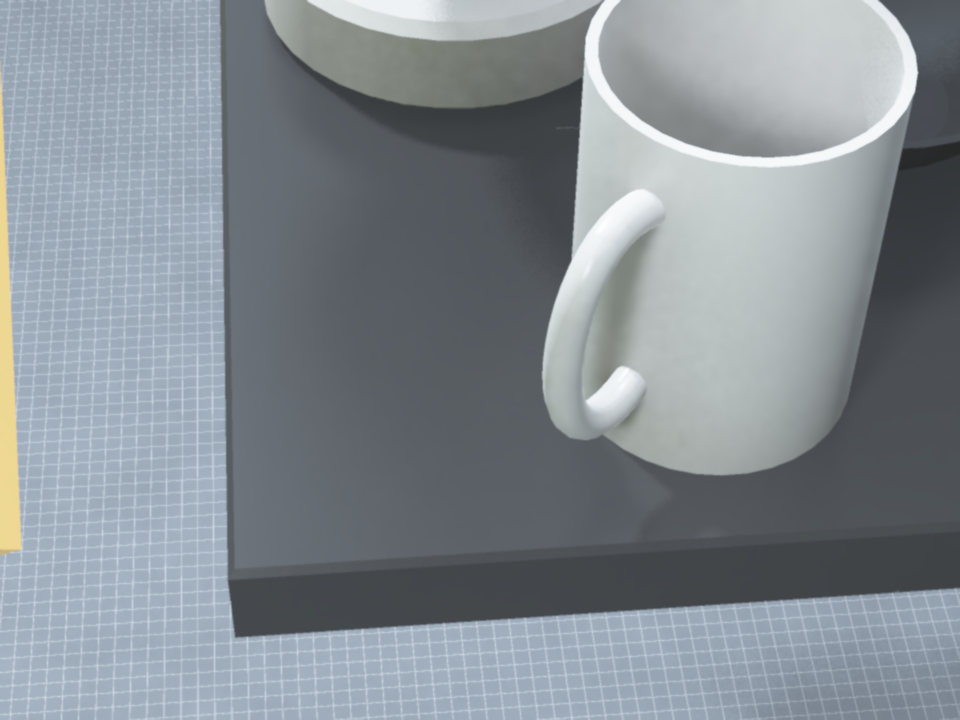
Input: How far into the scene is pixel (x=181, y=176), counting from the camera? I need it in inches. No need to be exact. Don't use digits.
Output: sixty-six inches
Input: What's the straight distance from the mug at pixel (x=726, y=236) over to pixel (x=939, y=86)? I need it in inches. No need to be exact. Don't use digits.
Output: eight inches
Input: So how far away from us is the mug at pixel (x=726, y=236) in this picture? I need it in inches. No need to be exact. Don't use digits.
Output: twenty inches
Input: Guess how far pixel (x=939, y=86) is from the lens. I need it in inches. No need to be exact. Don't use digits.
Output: twenty-six inches
